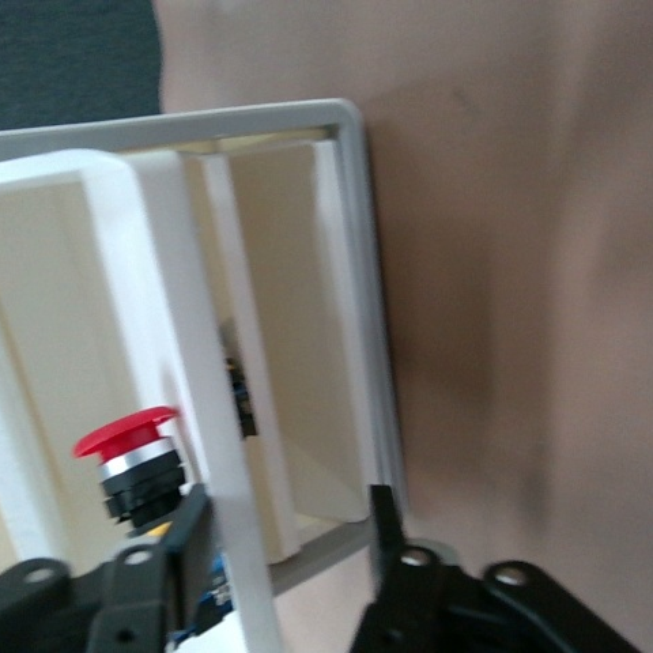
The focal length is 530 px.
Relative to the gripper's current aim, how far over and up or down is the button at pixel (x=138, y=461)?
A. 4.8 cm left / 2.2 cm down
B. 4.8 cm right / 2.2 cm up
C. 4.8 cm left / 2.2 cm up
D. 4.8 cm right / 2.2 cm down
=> C. 4.8 cm left / 2.2 cm up
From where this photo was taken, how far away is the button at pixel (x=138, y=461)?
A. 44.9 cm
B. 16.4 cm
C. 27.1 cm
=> B. 16.4 cm
